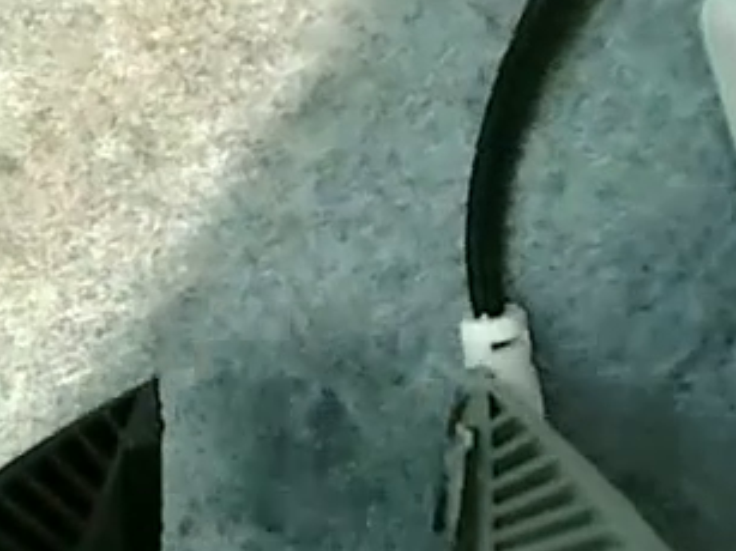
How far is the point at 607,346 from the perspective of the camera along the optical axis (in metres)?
0.135

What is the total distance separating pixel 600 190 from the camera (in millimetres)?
127

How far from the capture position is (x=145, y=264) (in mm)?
129

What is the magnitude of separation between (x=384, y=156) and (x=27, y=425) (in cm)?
5.8

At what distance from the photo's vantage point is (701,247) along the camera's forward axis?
0.130 meters

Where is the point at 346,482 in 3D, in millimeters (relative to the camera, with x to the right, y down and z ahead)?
(-3, 27, 141)

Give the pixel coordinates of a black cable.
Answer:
(574,3)

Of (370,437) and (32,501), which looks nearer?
(32,501)

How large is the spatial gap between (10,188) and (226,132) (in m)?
0.027

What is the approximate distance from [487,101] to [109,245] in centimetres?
4.7

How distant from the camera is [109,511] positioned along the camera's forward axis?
0.356 feet

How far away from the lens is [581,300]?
0.434 ft

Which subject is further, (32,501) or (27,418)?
(27,418)

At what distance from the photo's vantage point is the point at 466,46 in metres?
0.121

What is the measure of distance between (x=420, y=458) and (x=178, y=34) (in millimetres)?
61

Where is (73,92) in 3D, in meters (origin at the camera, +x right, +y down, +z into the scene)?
(-0.034, -0.021, 0.121)

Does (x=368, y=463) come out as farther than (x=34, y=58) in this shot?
Yes

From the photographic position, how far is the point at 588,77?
0.123 meters
